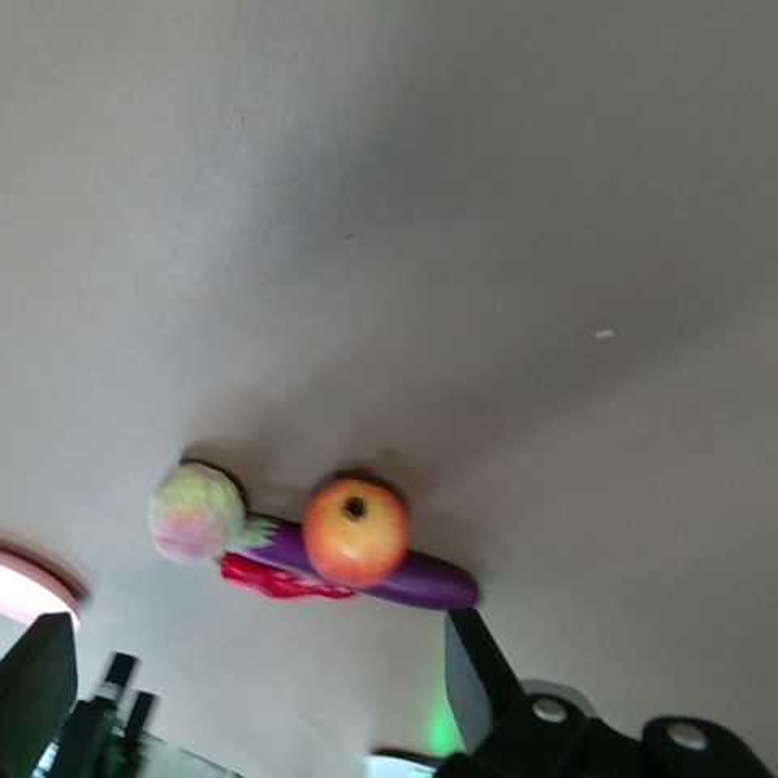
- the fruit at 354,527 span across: 7.4 cm
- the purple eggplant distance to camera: 49.7 cm
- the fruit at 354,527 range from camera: 43.0 cm
